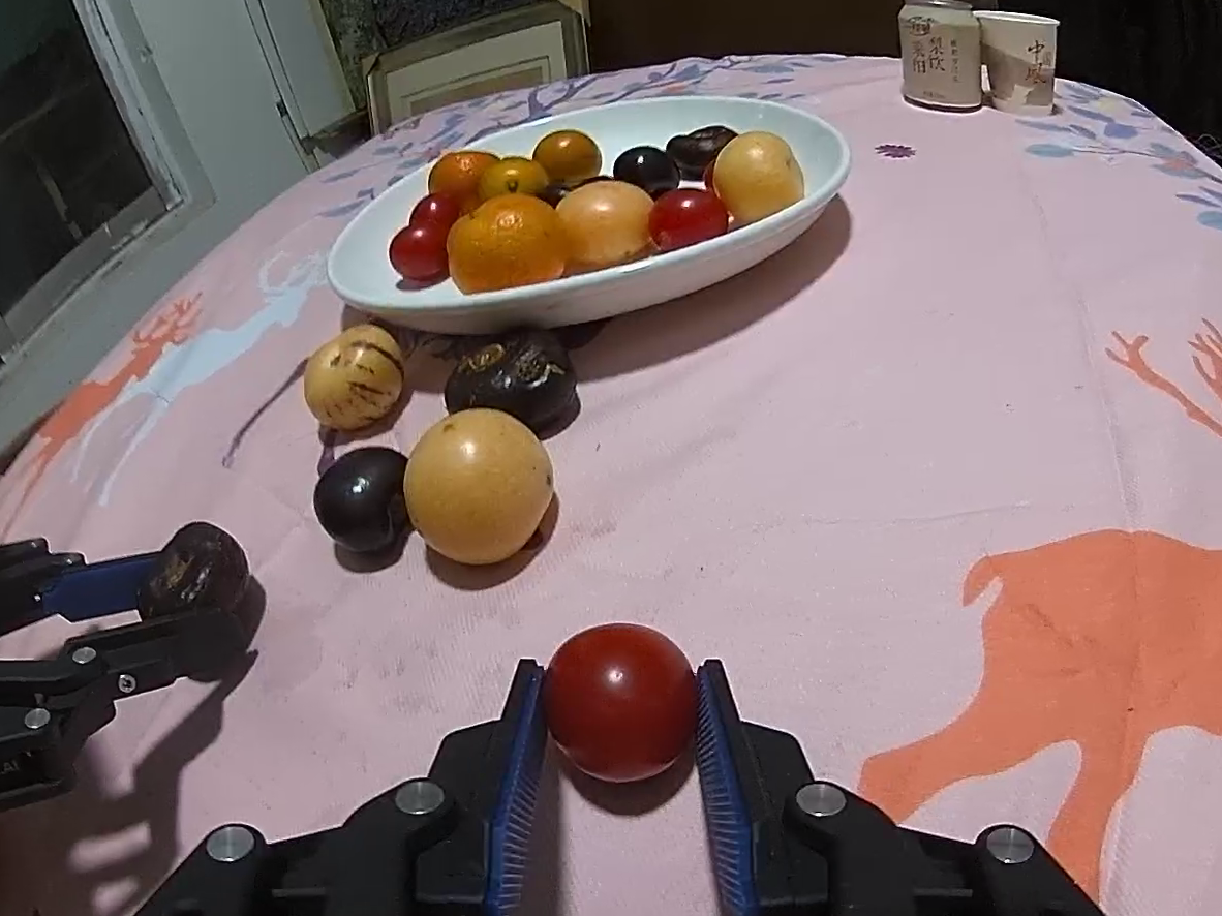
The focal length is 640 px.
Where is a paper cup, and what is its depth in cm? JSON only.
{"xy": [1017, 44], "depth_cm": 30.5}
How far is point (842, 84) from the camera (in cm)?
42.2
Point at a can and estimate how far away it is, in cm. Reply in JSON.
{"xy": [937, 30], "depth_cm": 31.9}
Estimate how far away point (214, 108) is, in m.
1.02
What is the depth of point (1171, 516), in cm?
12.8
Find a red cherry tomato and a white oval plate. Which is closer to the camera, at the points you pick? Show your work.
Red cherry tomato: pixel (620, 693), depth ≈ 10.8 cm
White oval plate: pixel (443, 310), depth ≈ 20.4 cm
Compare the depths: 10.8 < 20.4
Closer to the camera: red cherry tomato
